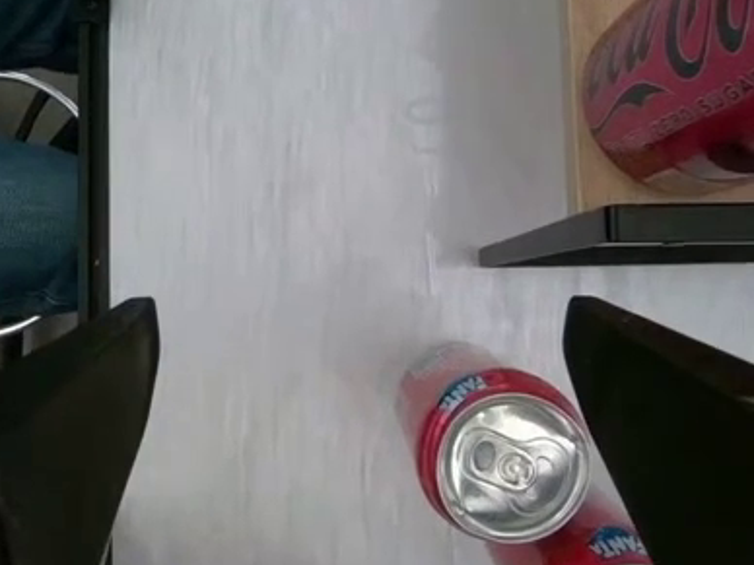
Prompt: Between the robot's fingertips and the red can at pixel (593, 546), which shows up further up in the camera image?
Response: The robot's fingertips are further up in the camera image.

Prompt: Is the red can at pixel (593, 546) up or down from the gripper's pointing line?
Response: The gripper should go down.

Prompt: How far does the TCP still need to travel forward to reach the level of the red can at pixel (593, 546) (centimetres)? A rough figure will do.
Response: 8 centimeters.

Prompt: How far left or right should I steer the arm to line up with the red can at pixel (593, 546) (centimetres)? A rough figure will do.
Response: 9 centimeters to the right, roughly.

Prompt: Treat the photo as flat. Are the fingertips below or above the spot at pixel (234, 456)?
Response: In the photo, the fingertips are above the spot at pixel (234, 456).

